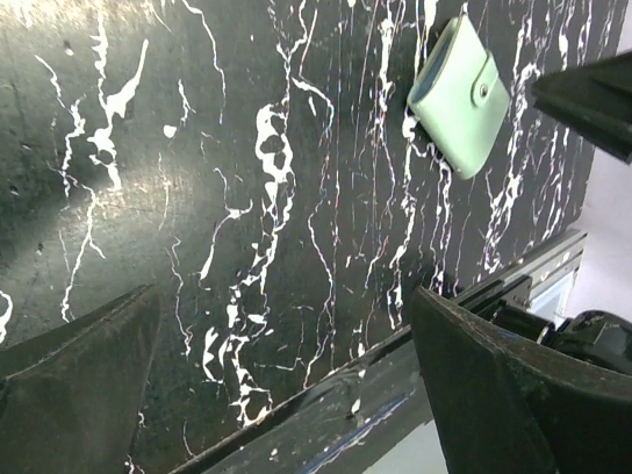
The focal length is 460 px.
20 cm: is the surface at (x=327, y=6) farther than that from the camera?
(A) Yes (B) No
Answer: (A) Yes
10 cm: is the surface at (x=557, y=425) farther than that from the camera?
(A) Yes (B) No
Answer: (B) No
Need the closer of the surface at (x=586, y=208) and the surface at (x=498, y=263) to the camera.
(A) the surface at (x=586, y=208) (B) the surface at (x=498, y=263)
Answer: (B) the surface at (x=498, y=263)
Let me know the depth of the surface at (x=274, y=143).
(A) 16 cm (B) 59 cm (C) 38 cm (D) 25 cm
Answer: (D) 25 cm
